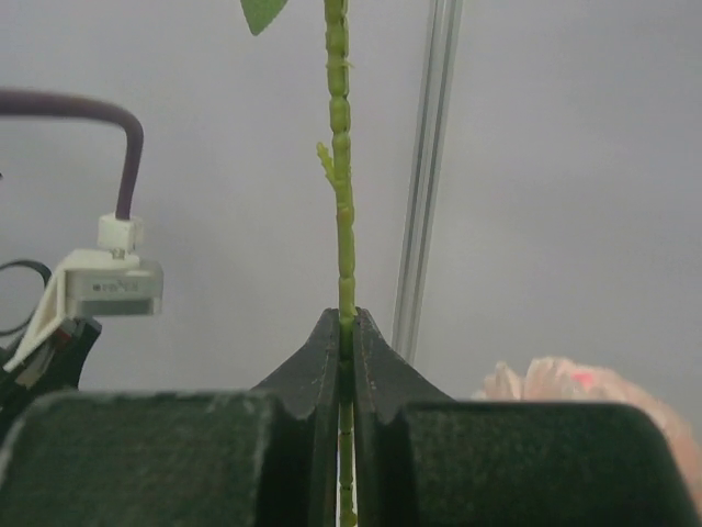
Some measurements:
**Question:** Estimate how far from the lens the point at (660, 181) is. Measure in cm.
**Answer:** approximately 38.0 cm

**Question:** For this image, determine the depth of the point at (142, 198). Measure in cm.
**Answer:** approximately 43.0 cm

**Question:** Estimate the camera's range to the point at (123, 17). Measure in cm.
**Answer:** approximately 37.1 cm

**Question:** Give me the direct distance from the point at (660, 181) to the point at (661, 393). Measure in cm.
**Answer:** approximately 19.9 cm

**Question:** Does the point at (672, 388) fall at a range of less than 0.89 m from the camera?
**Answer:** yes

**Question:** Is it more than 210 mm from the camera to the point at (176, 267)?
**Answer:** yes

